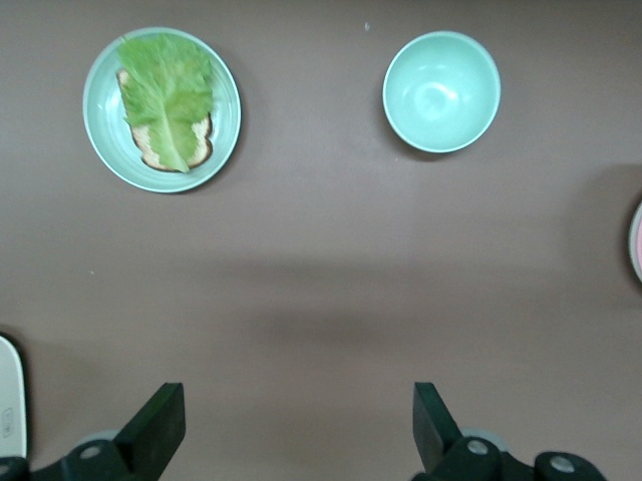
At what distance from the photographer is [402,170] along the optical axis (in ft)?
1.667

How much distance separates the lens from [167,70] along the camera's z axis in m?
0.470

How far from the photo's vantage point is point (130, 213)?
0.525 metres

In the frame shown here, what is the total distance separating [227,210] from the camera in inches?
20.50

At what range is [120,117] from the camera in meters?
0.500

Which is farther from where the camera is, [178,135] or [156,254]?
[156,254]

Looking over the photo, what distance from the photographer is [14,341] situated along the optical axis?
552mm

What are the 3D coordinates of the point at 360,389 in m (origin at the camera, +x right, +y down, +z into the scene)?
(0.051, 0.203, 0.545)

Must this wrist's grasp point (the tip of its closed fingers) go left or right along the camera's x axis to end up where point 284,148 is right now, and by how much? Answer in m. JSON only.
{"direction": "left", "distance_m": 0.042}

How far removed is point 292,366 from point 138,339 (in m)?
0.220

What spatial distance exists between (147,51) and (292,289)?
13.64 inches

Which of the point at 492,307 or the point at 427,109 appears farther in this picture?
the point at 492,307

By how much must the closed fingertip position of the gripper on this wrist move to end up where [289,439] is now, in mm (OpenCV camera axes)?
(-40, 219, 394)

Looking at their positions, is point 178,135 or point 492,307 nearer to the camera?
point 178,135

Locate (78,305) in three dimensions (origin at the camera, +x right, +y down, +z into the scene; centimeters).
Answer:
(-34.6, 8.5, 54.3)

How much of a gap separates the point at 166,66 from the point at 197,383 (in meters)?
0.423

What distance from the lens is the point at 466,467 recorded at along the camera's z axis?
9.6 cm

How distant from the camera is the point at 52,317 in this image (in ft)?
1.791

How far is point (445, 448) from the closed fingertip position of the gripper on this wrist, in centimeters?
7.0

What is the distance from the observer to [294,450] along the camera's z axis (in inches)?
22.07

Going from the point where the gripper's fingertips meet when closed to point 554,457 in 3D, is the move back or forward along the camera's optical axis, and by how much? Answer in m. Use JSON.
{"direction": "back", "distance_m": 0.066}

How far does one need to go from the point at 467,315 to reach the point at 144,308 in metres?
0.447

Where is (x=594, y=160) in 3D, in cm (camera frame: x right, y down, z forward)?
(35.1, -10.9, 50.0)

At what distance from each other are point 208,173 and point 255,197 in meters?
0.067

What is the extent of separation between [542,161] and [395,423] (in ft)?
1.340
